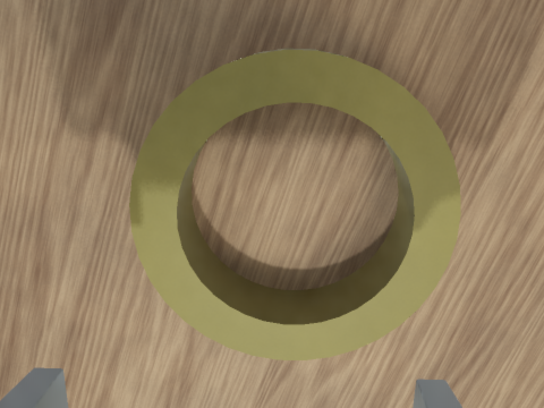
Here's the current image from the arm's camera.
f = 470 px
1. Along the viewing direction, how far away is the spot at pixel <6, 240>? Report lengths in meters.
0.18 meters
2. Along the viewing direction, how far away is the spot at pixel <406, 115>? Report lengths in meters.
0.14 meters
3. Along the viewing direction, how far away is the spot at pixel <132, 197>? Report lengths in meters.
0.15 meters
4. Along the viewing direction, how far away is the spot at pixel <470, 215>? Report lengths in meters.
0.17 meters
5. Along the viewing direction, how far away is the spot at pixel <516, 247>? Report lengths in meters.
0.18 meters
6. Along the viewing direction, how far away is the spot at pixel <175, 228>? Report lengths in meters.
0.15 meters
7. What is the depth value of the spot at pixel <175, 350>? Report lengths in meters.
0.20 meters
